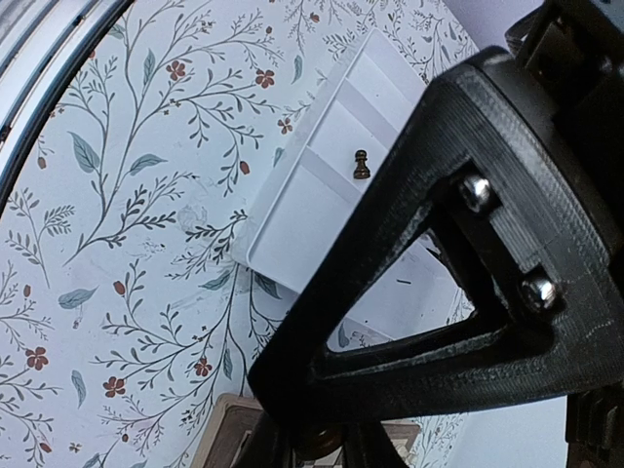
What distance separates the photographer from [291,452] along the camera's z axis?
62mm

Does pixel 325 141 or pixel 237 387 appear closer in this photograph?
pixel 237 387

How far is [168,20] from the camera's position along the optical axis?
0.692 feet

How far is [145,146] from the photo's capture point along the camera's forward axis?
8.36 inches

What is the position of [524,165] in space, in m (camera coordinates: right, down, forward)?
(0.033, -0.010, 0.044)

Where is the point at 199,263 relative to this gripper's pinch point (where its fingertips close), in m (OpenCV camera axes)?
(-0.087, -0.028, 0.146)

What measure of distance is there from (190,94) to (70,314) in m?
0.184

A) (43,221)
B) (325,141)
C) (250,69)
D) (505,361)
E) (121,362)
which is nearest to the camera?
(505,361)

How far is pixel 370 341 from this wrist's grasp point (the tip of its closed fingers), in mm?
267

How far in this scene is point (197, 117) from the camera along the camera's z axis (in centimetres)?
23.3

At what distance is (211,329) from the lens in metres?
0.245

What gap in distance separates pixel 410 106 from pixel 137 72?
11.81 inches

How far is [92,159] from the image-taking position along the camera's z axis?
7.50 inches

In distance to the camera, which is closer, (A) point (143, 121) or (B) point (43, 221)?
(B) point (43, 221)

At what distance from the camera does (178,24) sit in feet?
0.709

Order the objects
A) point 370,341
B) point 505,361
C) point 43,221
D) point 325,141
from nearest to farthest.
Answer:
1. point 505,361
2. point 43,221
3. point 325,141
4. point 370,341

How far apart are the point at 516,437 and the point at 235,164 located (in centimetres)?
62.9

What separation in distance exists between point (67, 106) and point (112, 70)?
1.66 inches

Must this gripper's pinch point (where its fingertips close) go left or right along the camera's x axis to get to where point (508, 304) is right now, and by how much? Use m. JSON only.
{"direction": "right", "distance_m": 0.036}

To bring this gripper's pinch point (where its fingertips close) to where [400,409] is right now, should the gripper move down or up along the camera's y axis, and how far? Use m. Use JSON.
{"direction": "up", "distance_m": 0.018}

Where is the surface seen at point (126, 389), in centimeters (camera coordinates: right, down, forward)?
(-14.1, 11.9, 20.5)

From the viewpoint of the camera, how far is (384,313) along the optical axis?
35.3 cm

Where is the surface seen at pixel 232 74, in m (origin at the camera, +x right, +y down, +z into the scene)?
(-0.066, -0.129, 0.246)

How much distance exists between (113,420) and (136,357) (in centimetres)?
6.0

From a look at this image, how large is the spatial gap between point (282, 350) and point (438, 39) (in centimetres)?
50.4

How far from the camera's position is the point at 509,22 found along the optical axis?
457 mm

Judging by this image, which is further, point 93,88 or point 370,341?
point 370,341
